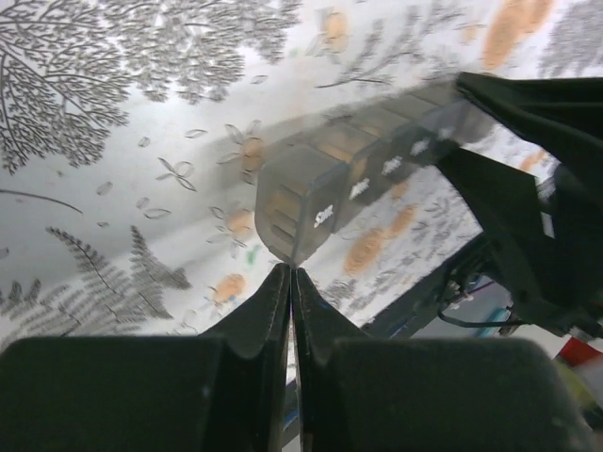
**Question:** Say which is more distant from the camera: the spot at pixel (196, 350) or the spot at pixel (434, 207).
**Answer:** It's the spot at pixel (434, 207).

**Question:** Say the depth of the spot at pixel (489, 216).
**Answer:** About 20.7 centimeters from the camera.

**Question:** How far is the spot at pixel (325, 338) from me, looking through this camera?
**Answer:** I'd estimate 7.7 centimeters.

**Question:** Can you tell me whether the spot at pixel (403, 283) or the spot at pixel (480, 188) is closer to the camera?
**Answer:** The spot at pixel (480, 188) is closer.

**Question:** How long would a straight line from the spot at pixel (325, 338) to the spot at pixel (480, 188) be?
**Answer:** About 17.9 centimeters apart.

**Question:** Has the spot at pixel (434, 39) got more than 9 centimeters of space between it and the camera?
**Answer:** yes

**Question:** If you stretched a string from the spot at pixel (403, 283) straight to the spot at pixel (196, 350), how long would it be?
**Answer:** roughly 35.4 centimeters

